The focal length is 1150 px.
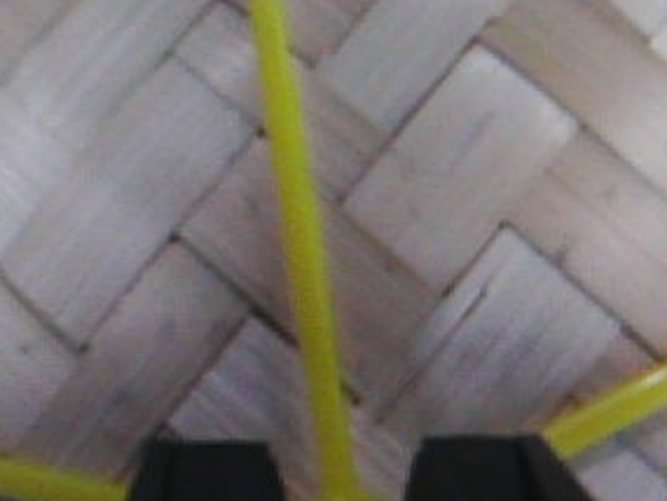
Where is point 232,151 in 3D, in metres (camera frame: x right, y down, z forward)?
(-0.012, -0.012, 0.135)

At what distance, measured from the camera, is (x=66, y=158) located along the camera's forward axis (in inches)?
5.31

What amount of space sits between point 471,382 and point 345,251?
0.068 feet

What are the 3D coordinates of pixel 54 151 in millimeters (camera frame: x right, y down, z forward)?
(-33, -12, 135)

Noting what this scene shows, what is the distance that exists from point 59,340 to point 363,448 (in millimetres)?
37

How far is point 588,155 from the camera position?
13.6 cm

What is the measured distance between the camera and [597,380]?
13.3 cm

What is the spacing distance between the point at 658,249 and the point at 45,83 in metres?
0.075

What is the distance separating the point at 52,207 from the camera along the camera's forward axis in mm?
133

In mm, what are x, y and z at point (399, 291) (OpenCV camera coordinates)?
(8, 5, 132)

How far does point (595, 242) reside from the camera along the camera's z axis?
0.441 ft

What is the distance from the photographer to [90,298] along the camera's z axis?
132mm

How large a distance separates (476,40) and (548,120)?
1.3 centimetres

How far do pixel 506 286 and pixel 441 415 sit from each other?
17 mm

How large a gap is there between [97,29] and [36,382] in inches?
1.67

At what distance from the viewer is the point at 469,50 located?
0.138 m

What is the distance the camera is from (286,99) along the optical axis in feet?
0.446

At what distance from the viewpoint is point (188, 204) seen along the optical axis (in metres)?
0.134
